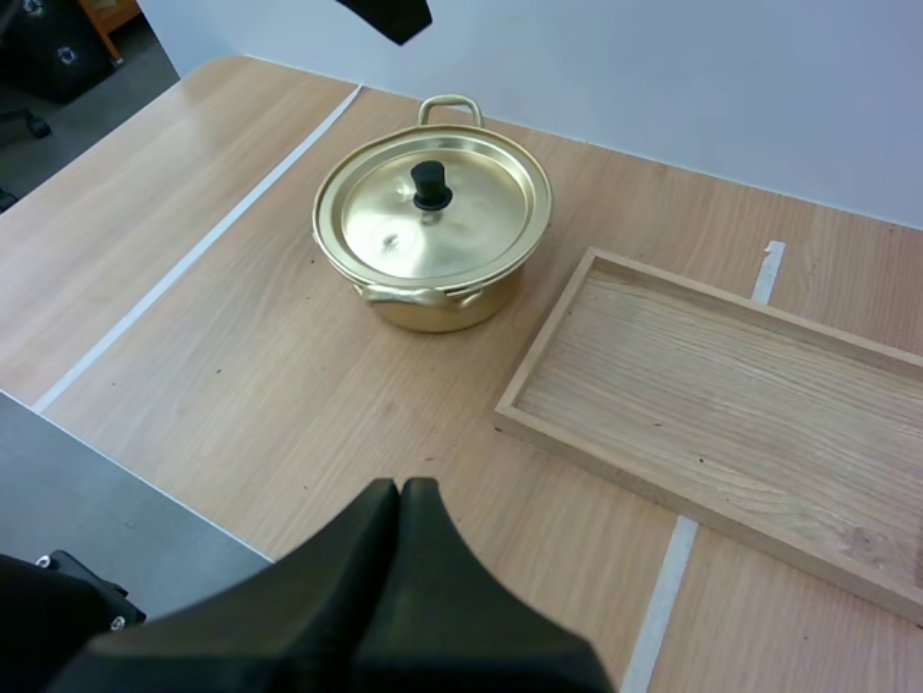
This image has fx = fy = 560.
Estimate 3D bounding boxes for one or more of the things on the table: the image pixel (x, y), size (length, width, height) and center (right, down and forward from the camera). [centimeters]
1. gold metal pot: [434, 228], [16.4, 16.4, 10.0], [-1.9, -8.8, 41.6] cm

